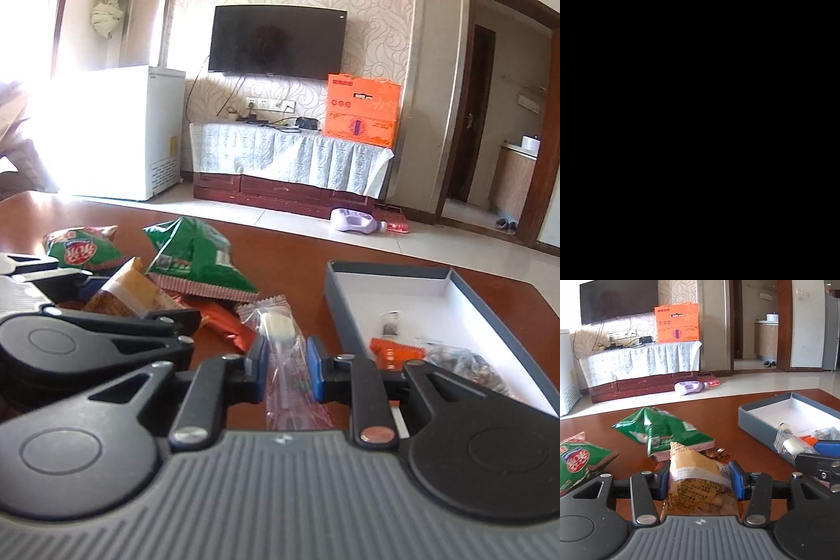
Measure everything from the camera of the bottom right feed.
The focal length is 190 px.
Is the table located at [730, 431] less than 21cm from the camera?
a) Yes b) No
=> b)
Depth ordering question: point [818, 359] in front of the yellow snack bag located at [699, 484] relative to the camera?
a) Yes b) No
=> b)
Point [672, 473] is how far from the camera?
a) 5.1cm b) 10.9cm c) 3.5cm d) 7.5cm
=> b)
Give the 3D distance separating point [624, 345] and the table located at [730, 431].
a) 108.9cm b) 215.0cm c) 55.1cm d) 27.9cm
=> b)
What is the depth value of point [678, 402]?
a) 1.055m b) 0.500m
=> b)
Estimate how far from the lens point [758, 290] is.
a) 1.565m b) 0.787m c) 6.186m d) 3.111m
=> d)
